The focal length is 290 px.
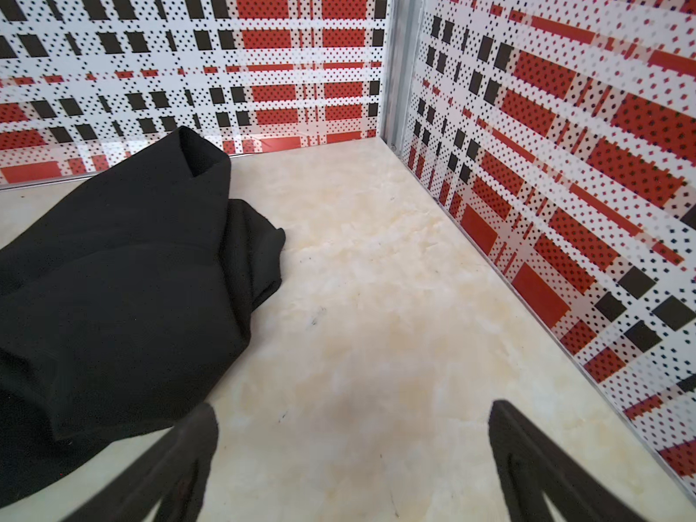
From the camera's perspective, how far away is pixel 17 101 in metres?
0.38

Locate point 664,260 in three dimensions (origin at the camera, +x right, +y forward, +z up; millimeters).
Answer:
(247, 221, 0)

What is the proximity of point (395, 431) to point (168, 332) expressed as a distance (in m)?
0.17

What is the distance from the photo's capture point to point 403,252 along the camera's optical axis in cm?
33.6

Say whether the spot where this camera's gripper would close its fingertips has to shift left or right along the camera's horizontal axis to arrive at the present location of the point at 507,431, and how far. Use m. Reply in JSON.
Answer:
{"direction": "right", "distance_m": 0.044}

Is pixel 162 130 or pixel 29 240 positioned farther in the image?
pixel 162 130

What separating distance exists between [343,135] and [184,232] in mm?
366

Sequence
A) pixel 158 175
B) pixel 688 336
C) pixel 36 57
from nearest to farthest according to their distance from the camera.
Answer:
pixel 688 336
pixel 158 175
pixel 36 57

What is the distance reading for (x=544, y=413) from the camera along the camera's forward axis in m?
0.23

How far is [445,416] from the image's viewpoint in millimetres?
225

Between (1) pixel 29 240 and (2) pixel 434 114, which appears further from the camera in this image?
(2) pixel 434 114

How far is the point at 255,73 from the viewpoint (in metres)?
0.44

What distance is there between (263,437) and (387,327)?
0.426 ft

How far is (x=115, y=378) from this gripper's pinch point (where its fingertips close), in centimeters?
14.5

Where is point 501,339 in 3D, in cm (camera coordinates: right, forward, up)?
(14.3, 26.9, -6.8)

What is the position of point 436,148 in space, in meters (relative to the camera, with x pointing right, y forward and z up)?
(0.142, 0.459, 0.168)

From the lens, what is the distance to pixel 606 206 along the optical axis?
0.25 meters

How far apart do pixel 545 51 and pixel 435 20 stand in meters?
0.19

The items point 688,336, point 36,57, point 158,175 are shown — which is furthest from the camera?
point 36,57

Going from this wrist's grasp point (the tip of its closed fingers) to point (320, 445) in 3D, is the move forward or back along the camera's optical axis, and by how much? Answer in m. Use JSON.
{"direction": "forward", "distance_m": 0.115}

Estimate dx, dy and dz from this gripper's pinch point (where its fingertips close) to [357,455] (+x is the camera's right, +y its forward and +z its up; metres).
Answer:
(0.006, 0.112, -0.079)

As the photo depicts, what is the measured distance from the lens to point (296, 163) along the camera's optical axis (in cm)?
45.4

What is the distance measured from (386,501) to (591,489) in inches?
6.61

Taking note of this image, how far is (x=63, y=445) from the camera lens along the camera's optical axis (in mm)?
198

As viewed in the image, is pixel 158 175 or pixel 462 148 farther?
pixel 462 148

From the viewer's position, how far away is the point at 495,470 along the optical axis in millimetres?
203

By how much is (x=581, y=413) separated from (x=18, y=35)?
68.1 centimetres
